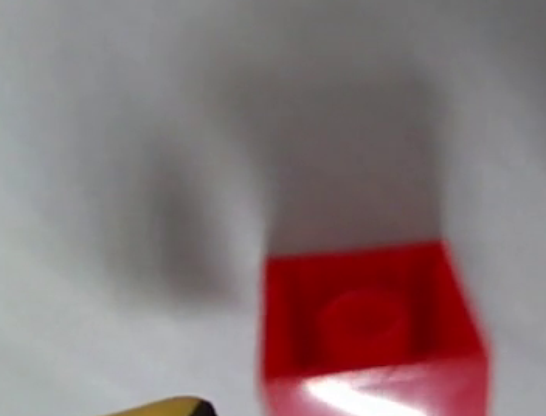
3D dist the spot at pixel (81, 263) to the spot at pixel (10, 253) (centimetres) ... 1.4
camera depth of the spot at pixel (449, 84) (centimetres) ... 9.5
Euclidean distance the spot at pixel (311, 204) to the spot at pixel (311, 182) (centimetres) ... 0.4
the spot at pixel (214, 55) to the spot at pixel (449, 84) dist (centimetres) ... 3.5
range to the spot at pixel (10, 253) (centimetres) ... 11.0
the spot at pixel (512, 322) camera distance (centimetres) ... 11.5
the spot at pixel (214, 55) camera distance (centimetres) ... 9.4
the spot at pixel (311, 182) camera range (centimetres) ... 10.2
